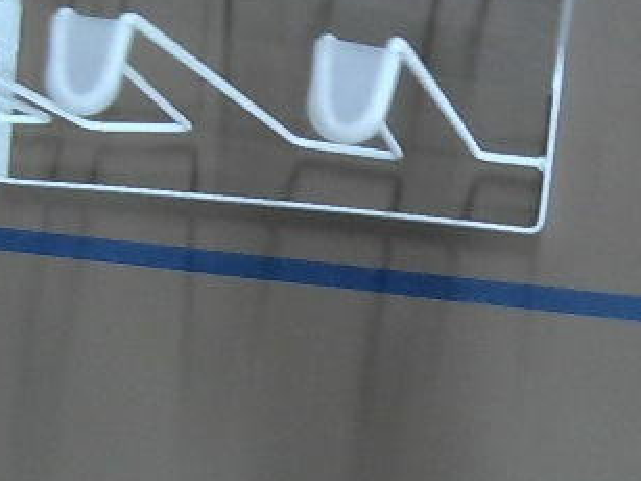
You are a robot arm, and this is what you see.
### How far back from the lens is the spot at pixel column 339, row 3?
The spot at pixel column 339, row 3 sits about 0.40 m away.

### What is the true 3D distance from the spot at pixel column 105, row 279 to the spot at pixel column 203, row 90?
It comes to 0.09 m.

### For this image, determine the depth of the spot at pixel column 387, row 379.
Somewhere near 0.38 m.

### Please report the distance between the lens and the spot at pixel column 502, row 291.
Approximately 0.38 m.

### depth from camera for the spot at pixel column 203, row 90
Depth: 0.40 m.

### does the spot at pixel column 422, row 231 exceed 0.2 m in distance from the camera
Answer yes or no.
yes

### camera to the spot at pixel column 322, row 266 distance pls
Maybe 0.39 m.

### How far is the spot at pixel column 105, row 279 from me, looking through this camera?
The depth is 0.41 m.

